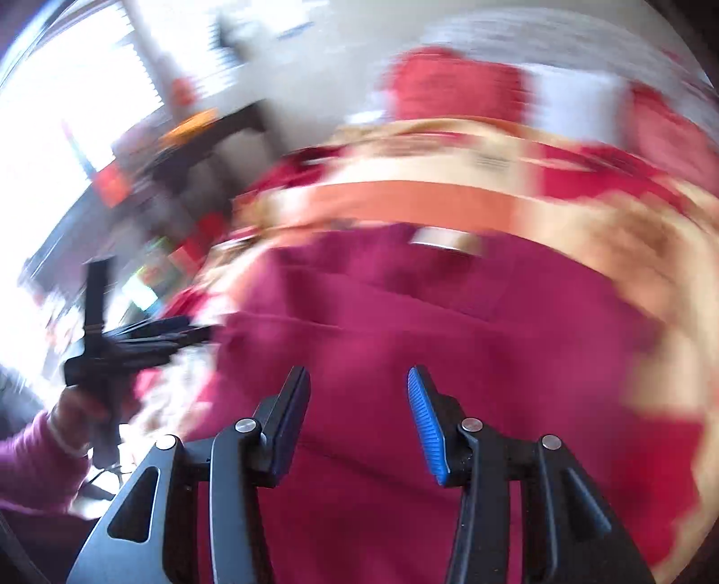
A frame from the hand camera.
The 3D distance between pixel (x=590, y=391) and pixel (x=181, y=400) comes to 41.1 cm.
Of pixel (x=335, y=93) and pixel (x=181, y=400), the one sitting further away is pixel (x=335, y=93).
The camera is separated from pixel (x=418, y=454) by 16.1 cm.
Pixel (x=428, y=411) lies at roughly 8.5 cm from the camera.
